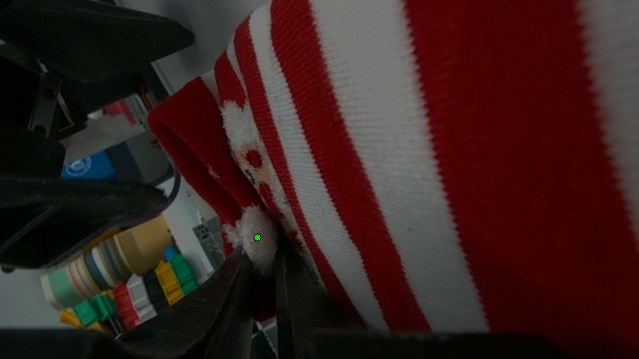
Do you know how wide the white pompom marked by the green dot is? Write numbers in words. eleven millimetres
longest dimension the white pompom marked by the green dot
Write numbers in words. sixteen millimetres
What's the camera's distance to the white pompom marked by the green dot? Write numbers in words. one hundred twenty-five millimetres
